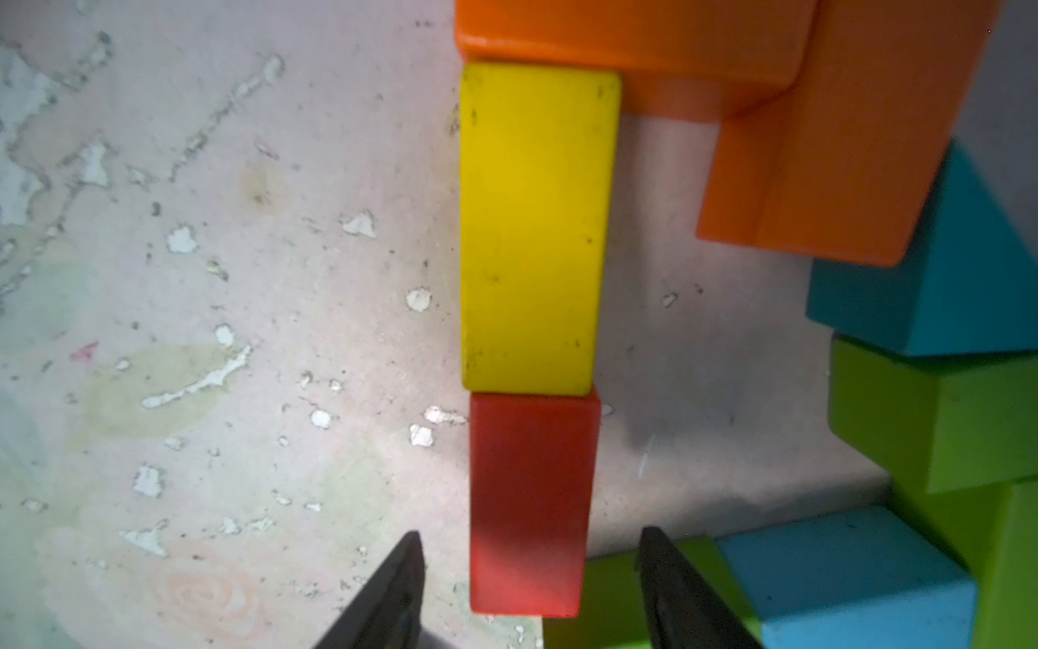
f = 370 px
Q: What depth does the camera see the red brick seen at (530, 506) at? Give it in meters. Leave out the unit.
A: 0.087
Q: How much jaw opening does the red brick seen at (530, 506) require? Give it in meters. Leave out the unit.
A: 0.029
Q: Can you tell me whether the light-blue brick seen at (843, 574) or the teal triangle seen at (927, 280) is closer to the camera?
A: teal triangle
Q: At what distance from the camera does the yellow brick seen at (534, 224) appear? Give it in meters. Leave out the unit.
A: 0.071
